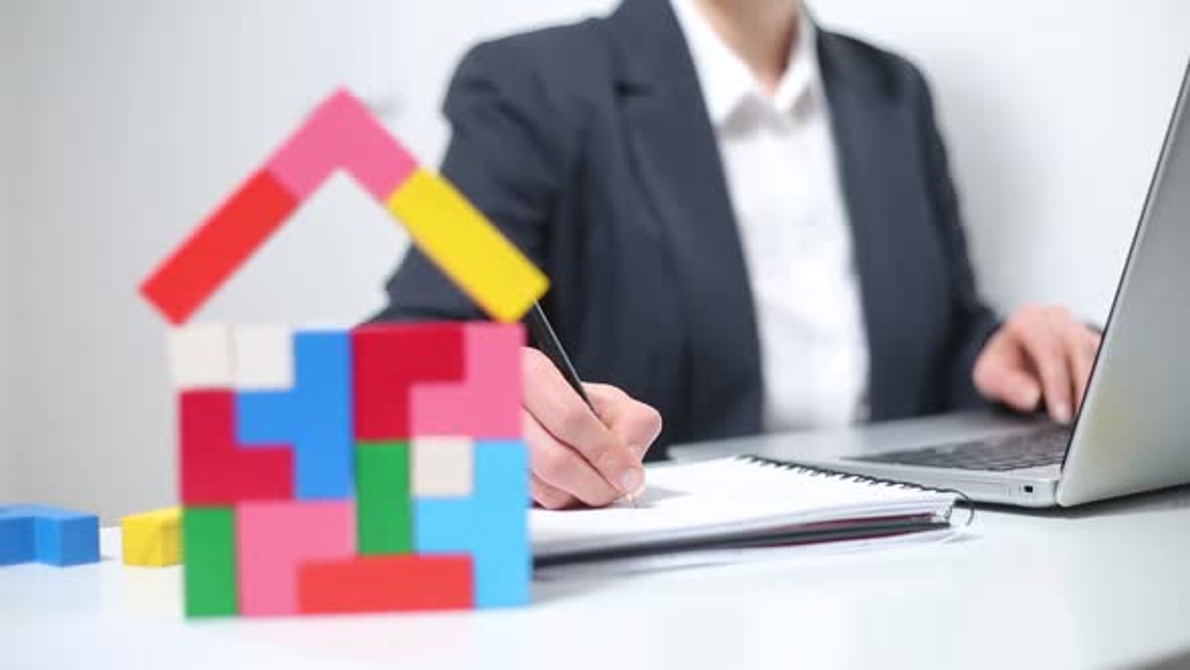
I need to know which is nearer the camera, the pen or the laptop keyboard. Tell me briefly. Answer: The pen is closer to the camera.
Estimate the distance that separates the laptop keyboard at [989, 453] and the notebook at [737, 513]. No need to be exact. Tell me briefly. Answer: The distance is about 38 centimetres.
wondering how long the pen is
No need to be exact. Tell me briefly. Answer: 12 centimetres end to end.
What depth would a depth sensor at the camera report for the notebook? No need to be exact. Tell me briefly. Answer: Somewhere near 95 centimetres.
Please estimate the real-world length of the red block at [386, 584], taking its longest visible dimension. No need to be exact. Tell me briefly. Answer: I'd guess 8 centimetres.
